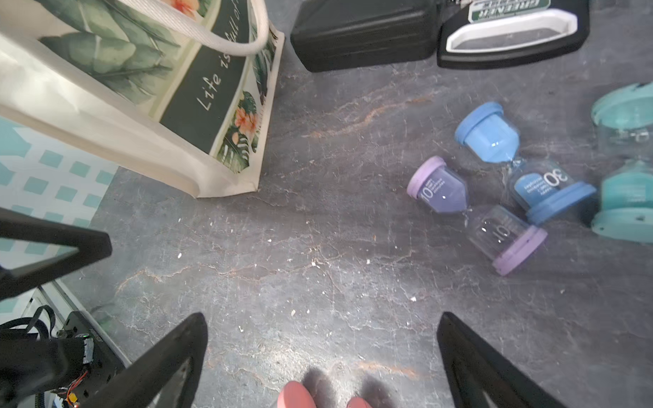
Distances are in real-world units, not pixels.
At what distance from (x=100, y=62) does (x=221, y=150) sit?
12.8cm

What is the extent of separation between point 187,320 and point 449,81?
32.2 cm

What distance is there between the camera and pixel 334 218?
285 millimetres

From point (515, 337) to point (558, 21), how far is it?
284 mm

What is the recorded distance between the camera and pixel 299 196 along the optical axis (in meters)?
0.314

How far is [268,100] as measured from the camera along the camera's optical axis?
386 mm

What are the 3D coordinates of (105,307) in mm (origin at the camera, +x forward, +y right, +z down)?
(412, -387, 168)

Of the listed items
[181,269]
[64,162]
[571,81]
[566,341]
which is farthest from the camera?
[64,162]

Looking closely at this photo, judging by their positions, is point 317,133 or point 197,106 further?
point 317,133

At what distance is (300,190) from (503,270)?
22.5 centimetres

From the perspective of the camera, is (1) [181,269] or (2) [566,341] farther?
(1) [181,269]

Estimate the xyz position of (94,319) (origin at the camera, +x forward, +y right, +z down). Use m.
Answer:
(0.414, -0.407, 0.189)

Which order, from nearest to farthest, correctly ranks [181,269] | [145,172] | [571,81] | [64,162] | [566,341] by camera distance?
[566,341] → [571,81] → [145,172] → [181,269] → [64,162]

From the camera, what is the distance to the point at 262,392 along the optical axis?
0.259 metres

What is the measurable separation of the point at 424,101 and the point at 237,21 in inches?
9.85

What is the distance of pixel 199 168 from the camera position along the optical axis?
0.970 ft

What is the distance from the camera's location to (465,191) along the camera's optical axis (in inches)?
8.35

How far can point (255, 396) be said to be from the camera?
261 mm

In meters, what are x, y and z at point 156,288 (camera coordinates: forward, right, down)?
(0.374, -0.269, 0.124)

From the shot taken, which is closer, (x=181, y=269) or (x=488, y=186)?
(x=488, y=186)

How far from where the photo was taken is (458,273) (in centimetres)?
21.8

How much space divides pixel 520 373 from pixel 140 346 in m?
0.460

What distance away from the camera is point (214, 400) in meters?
0.279
